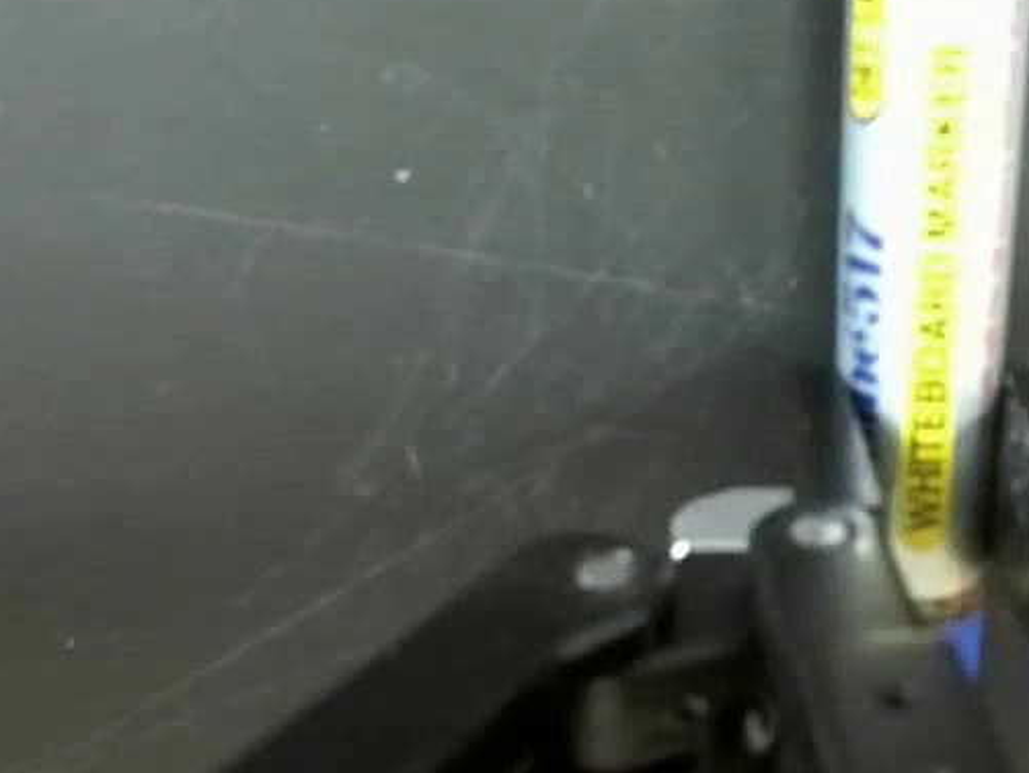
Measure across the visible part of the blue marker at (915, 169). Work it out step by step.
Real span: about 1.8 cm
Edges: (840, 165), (1016, 176)
Apparent span = sqrt((1016 - 840)^2 + (176 - 165)^2) = 176 px
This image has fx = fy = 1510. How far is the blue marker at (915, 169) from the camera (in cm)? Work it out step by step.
Distance = focal length * real span / apparent span = 1510 * 1.8 / 176 = 15.4 cm
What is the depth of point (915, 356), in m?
0.159
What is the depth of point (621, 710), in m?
0.117
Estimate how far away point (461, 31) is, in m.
0.165
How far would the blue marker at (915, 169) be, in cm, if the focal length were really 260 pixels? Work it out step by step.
Distance = focal length * real span / apparent span = 260 * 1.8 / 176 = 2.7 cm
